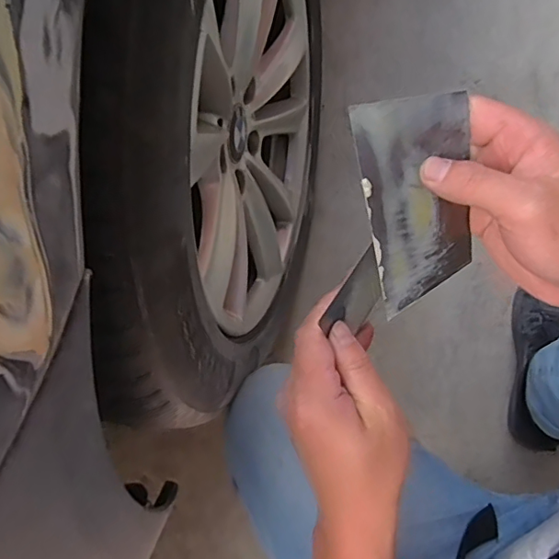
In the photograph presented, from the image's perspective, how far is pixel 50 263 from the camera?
0.21 meters

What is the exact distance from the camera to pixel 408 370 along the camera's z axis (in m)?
0.85

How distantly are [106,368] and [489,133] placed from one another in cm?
29.5

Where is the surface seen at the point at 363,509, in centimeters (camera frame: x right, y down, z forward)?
(5.0, 13.3, 30.4)

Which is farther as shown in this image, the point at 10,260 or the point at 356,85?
the point at 356,85

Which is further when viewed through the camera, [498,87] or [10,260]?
[498,87]

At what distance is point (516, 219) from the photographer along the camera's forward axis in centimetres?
24.4

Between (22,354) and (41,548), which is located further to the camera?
(41,548)

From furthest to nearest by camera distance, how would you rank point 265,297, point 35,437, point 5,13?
point 265,297
point 35,437
point 5,13

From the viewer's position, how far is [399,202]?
0.924 feet

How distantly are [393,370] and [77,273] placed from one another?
0.69 metres

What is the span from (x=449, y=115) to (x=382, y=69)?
70.4cm

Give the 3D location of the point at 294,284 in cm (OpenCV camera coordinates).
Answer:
(2.5, 0.7, 79.7)

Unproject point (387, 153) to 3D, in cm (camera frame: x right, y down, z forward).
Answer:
(5.6, -6.6, 26.1)

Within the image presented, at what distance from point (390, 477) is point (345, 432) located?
1.57 inches

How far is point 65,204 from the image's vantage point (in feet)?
0.72

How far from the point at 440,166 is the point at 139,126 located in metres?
0.18

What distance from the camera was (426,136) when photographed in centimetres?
26.7

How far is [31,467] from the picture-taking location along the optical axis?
0.25 metres

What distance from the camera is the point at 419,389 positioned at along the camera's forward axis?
0.85m

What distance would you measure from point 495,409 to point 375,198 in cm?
69.4

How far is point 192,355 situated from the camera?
443mm

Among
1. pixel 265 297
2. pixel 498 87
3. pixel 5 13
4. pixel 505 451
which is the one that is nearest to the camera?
pixel 5 13
